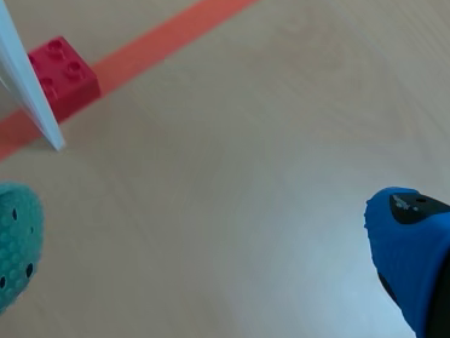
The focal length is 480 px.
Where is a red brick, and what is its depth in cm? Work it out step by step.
Position in the image: (63, 69)
Edge pixels: (46, 43), (82, 108)
Span in pixels = sqrt((82 - 46)^2 + (108 - 43)^2) = 74 px
Actual span: about 3.6 cm
Depth = focal length * actual span / span in pixels = 480 * 3.6 / 74 = 23.4 cm
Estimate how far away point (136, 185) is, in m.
0.243
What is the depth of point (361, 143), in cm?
26.0
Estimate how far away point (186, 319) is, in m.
0.227
